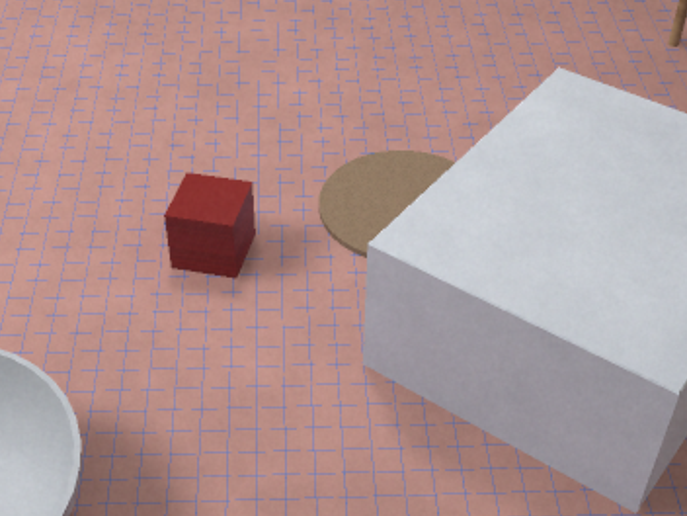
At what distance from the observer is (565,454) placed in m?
0.495

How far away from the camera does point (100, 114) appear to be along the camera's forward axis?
71.8cm

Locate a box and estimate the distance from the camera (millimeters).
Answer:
(588, 278), 481 millimeters

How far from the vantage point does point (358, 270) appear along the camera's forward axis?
0.607 meters

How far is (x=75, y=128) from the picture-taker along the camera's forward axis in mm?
706

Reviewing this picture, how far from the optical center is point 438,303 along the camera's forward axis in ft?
1.610

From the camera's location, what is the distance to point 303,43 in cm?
78.5
